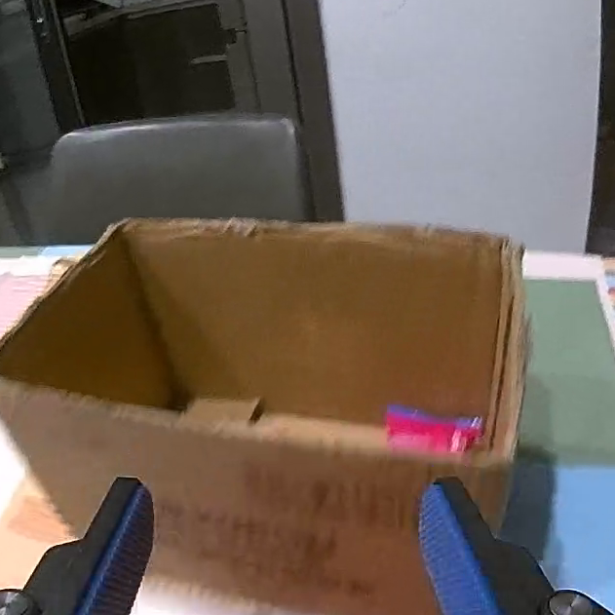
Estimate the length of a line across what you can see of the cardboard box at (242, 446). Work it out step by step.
Actual size ≈ 20.0 cm
Edges: (224, 593), (272, 223)
Size in the image = √((272 − 224)² + (593 − 223)²) = 373 px
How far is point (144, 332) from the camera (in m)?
0.391
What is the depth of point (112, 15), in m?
2.952
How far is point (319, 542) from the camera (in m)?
0.234
